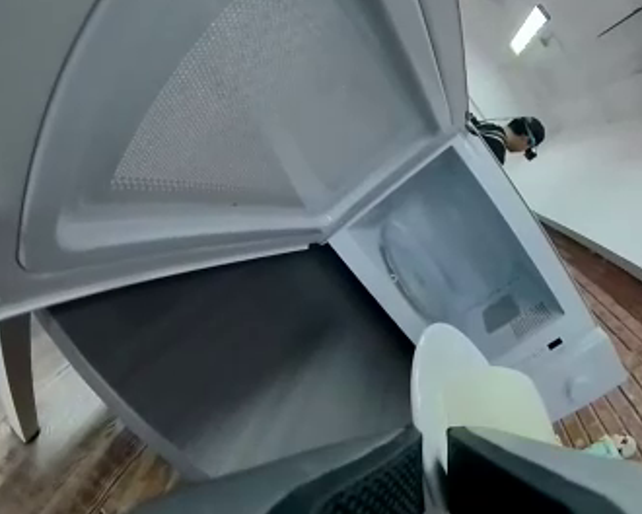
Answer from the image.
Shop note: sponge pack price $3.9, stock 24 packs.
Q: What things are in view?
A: An open microwave, a dark tabletop, pale dish-like items by the gripper, a person, a ceiling light and a wooden floor.
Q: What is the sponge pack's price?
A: $3.9 per pack
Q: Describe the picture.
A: A gripper with a pale, rounded item at its jaws is in front of an open white microwave, with a person partly visible behind it.
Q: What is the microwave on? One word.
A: Table
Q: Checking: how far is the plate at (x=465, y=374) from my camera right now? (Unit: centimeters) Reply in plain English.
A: Roughly 12.6 cm from the viewpoint.
